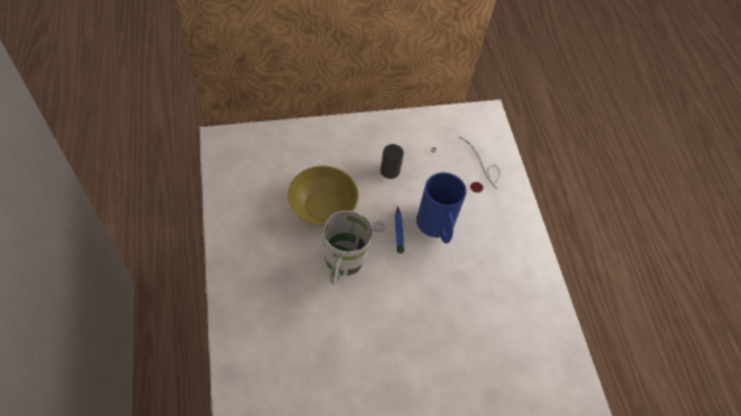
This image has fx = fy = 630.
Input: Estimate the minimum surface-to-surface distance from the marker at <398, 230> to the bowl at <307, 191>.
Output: Approx. 7.4 centimeters
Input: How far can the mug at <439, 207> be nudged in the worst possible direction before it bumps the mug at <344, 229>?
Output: Approx. 10.7 centimeters
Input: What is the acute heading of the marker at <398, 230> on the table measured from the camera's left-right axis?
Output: Approx. 88°
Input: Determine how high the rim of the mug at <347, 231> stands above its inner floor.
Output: Approx. 8.8 centimeters
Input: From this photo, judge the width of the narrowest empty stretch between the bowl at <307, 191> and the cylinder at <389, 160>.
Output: Approx. 6.8 centimeters
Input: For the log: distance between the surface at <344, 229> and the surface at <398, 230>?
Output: Approx. 9.9 centimeters
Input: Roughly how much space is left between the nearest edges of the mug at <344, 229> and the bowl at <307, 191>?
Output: Approx. 1.3 centimeters
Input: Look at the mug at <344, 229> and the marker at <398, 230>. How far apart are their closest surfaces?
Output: Approx. 5.5 centimeters
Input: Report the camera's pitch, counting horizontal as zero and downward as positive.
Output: Approx. 57°
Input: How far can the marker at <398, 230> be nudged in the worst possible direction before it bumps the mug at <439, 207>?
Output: Approx. 2.6 centimeters
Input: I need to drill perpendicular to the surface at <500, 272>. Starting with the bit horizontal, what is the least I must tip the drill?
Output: Approx. 90°
